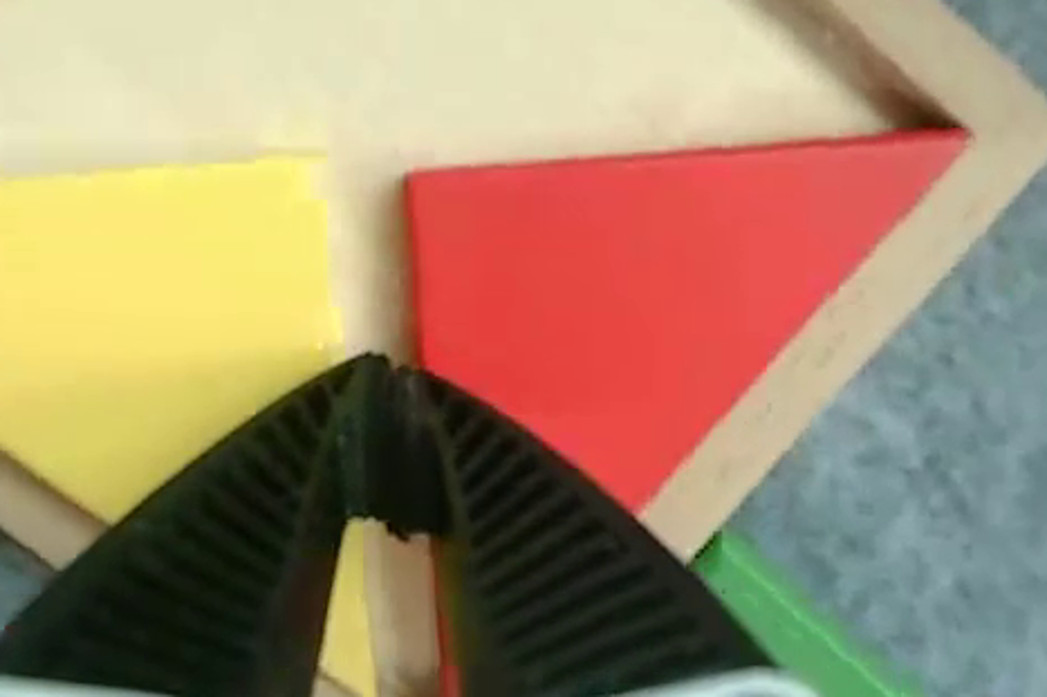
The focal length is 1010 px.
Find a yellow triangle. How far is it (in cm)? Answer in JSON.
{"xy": [99, 321], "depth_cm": 11.3}
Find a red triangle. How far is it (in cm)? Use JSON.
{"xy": [606, 299], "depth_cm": 11.8}
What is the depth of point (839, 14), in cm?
12.0
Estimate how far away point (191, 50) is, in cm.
12.0
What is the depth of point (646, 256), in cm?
11.8
